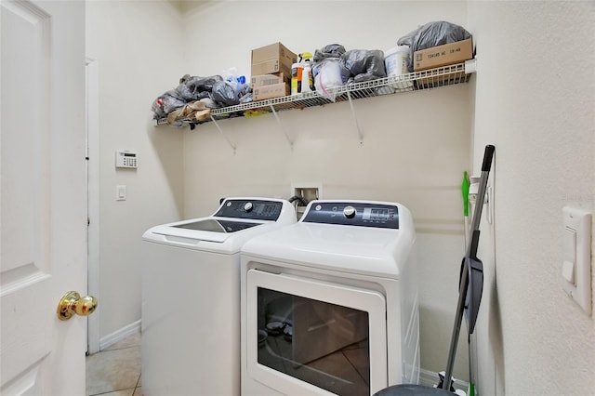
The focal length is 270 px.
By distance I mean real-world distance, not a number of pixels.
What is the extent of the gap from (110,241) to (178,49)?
1.97 meters

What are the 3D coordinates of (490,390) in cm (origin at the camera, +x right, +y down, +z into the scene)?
(72, 72, 102)

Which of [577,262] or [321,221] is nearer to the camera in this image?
[577,262]

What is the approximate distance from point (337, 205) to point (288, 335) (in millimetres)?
799

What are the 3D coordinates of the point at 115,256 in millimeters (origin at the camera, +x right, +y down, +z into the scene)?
(-1485, 475, 2221)

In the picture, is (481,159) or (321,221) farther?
(321,221)

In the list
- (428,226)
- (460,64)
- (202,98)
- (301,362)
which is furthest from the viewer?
(202,98)

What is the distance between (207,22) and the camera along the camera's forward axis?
8.75 feet

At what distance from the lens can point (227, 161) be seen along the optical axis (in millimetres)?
2553

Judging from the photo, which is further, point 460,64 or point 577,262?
point 460,64

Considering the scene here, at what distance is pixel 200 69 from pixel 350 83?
180 centimetres

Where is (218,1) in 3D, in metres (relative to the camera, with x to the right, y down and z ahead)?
(-0.76, -1.88, 2.60)

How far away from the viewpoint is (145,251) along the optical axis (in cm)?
149

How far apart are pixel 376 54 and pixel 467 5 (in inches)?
25.9

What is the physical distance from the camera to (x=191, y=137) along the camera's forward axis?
278 centimetres

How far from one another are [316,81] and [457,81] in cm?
82

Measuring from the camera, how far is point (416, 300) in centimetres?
140

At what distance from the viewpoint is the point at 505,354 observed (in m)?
0.78

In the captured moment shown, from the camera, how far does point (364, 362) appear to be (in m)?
0.97

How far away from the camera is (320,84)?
1.65m

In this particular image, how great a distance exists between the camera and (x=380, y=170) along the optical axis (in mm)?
1876

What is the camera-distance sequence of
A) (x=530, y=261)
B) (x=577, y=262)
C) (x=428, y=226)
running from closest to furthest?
(x=577, y=262), (x=530, y=261), (x=428, y=226)

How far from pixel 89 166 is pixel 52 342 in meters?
1.82
